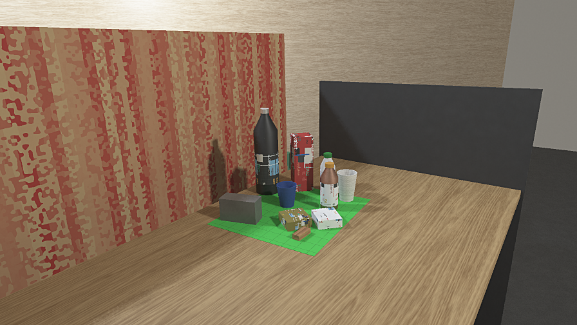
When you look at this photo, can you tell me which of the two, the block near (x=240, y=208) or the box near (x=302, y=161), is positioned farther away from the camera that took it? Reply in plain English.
Farther: the box
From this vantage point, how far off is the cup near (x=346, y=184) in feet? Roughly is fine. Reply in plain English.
I'd estimate 4 feet.
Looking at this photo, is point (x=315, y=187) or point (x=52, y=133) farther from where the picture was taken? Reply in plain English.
It's point (x=315, y=187).
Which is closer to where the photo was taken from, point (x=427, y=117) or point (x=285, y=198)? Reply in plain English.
Looks like point (x=285, y=198).
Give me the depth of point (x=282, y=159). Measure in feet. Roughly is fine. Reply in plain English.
Looks like 6 feet.
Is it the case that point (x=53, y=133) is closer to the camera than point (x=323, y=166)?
Yes.
